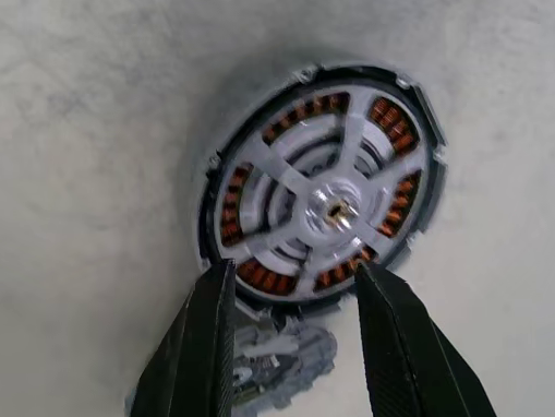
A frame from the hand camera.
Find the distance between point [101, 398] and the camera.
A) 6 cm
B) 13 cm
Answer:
B) 13 cm
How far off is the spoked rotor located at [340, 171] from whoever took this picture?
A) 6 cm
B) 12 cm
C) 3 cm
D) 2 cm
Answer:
B) 12 cm
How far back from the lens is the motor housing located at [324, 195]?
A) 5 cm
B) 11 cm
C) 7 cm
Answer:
B) 11 cm
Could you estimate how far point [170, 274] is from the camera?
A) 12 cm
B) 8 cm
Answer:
A) 12 cm
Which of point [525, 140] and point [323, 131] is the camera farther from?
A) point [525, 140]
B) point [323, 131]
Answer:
A) point [525, 140]
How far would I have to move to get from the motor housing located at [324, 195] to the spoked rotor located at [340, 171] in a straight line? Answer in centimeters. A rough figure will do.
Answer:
1 cm.
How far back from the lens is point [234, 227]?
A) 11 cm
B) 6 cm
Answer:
A) 11 cm
